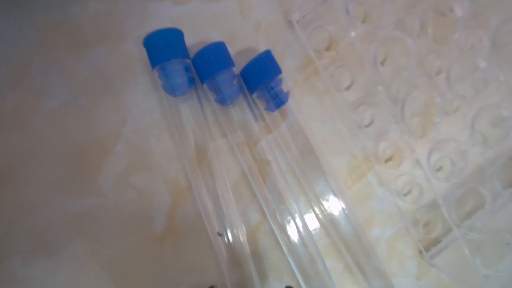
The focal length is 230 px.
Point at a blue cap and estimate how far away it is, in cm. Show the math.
Pixel: (163, 44)
Endpoints: (146, 52), (185, 41)
Size in pixels = √((185 - 146)² + (52 - 41)²) = 41 px
Actual size ≈ 1.6 cm
Distance = focal length × actual size / size in pixels = 230 × 1.6 / 41 = 9.0 cm
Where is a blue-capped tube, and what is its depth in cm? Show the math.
Pixel: (283, 204)
Endpoints: (268, 219), (307, 200)
Size in pixels = √((307 - 268)² + (219 - 200)²) = 43 px
Actual size ≈ 2.1 cm
Distance = focal length × actual size / size in pixels = 230 × 2.1 / 43 = 11.2 cm
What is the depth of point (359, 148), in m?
0.109
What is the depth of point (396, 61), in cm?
10.6
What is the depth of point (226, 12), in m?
0.099
